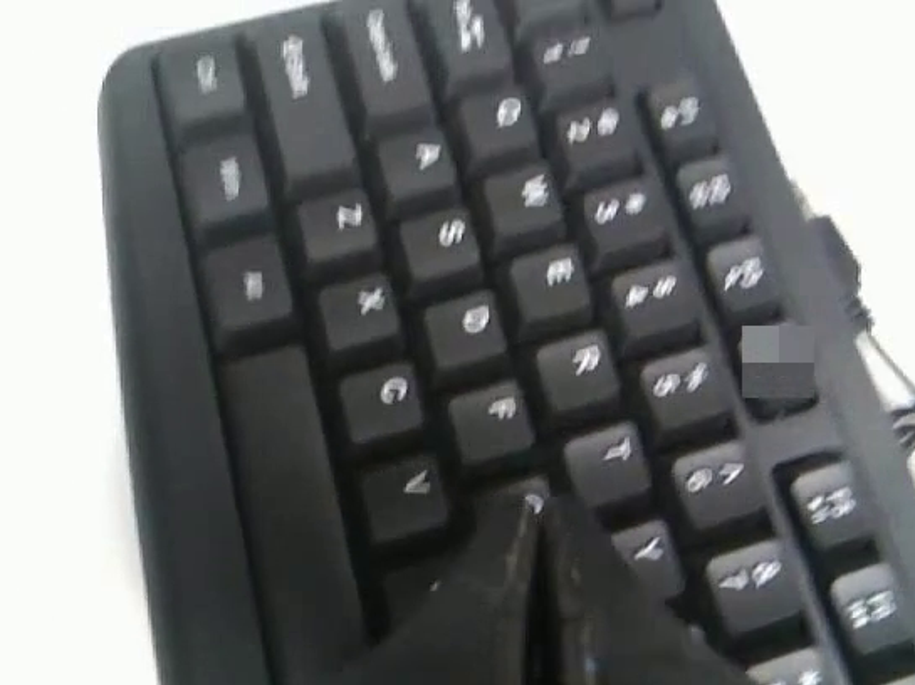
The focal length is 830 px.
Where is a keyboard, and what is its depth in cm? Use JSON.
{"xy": [499, 220], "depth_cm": 16.8}
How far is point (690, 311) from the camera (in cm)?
16.4
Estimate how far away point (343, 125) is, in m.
0.174
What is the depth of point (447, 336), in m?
0.161
